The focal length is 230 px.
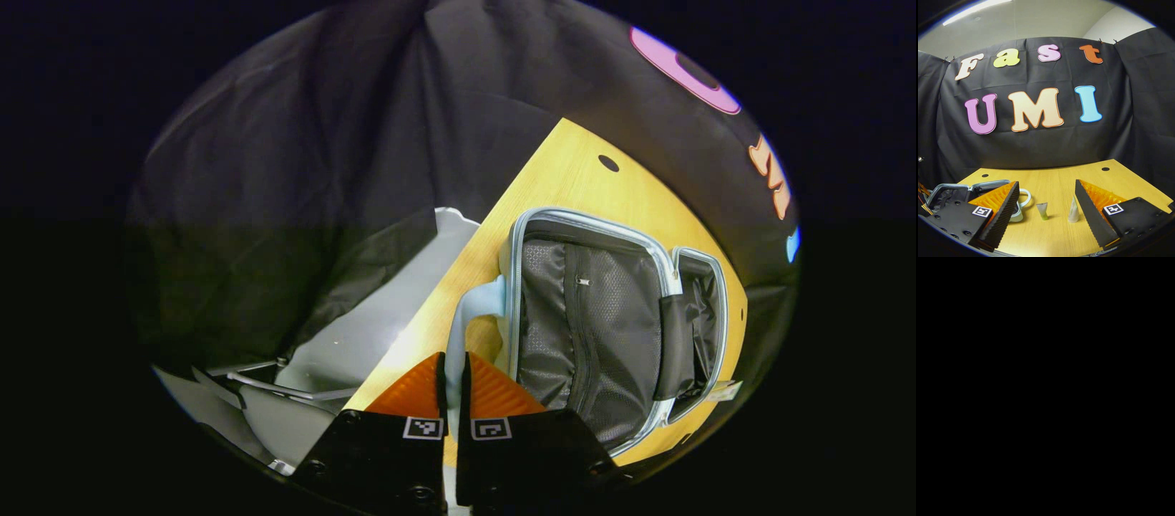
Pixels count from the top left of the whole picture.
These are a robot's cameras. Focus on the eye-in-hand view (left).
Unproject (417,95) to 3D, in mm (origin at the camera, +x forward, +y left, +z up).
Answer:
(434, 104, 488)

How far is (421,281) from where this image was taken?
32.92 inches

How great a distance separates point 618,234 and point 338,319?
842 mm

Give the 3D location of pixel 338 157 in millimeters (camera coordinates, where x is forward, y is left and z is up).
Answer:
(392, 257, 253)

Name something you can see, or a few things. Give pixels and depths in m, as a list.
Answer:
- open suitcase (593, 338): 0.183 m

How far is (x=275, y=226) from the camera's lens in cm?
34.2

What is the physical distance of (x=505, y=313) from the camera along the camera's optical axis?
17.4cm

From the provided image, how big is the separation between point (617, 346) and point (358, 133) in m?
0.607

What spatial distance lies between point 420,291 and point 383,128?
0.616 meters

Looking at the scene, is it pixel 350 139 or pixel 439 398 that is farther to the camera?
pixel 350 139

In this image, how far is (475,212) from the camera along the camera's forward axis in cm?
94.8

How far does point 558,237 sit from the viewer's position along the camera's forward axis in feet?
0.734

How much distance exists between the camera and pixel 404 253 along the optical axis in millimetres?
819

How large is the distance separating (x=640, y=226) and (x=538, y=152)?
0.797 feet

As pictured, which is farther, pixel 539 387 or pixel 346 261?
pixel 346 261

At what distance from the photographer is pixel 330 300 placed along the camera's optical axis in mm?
693

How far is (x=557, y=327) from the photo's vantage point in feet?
0.618

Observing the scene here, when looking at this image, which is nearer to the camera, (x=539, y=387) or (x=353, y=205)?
(x=539, y=387)
